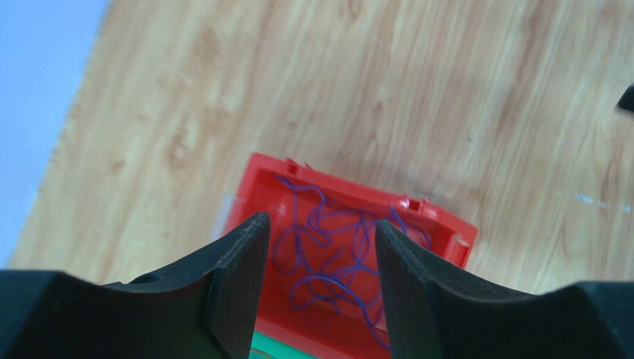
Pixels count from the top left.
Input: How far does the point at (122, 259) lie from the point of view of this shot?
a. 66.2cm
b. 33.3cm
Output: b
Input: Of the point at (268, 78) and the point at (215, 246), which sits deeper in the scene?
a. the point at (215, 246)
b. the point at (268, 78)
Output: b
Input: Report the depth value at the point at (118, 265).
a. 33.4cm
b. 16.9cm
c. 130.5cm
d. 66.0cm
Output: a
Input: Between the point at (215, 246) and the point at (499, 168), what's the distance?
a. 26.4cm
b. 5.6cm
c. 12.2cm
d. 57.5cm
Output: a
